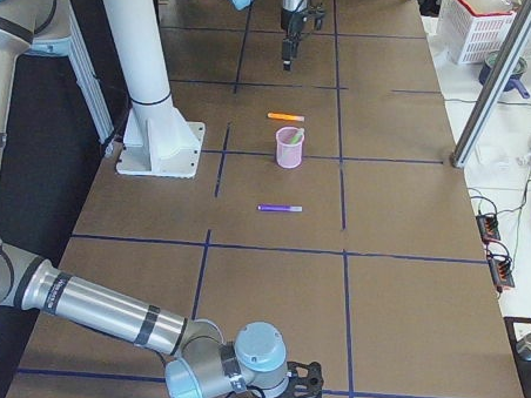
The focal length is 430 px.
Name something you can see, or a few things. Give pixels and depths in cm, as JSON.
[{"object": "orange highlighter pen", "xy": [276, 115], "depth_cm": 158.4}, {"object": "aluminium frame post", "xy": [491, 101], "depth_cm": 123.3}, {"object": "white red plastic basket", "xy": [474, 24], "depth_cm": 181.2}, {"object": "orange black connector module", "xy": [488, 224], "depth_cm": 138.5}, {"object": "purple highlighter pen", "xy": [283, 208], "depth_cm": 132.9}, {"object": "blue saucepan", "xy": [517, 83], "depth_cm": 176.5}]
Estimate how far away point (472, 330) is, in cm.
109.9
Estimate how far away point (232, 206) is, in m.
1.342
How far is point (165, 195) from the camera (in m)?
1.365
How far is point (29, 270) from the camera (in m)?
0.717
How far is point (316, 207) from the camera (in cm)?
134.1
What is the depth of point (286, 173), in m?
1.425
